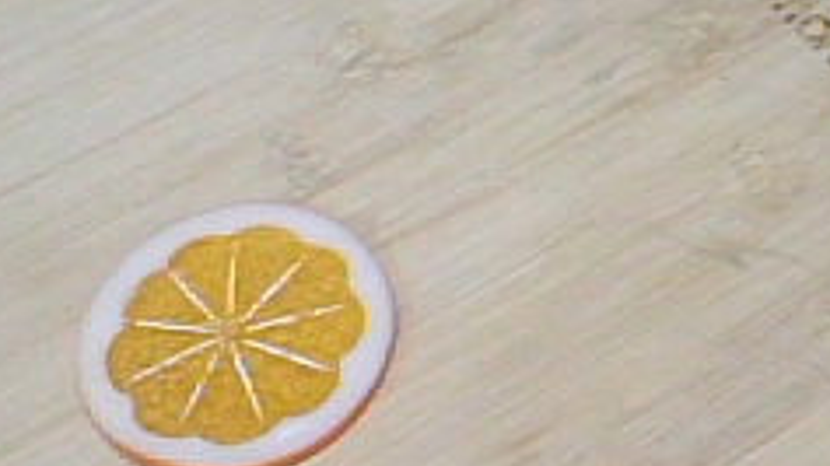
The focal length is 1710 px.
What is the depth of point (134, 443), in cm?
29.4
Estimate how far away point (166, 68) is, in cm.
35.4
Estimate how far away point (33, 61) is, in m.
0.356
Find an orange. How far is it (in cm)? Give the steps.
Pixel: (239, 334)
Edges: (83, 381), (389, 304)
Size in the image = √((389 - 83)² + (381 - 304)²) = 316 px
Real size ≈ 5.5 cm
Distance from the camera = focal length · real size / size in the image = 1710 · 5.5 / 316 = 29.8 cm
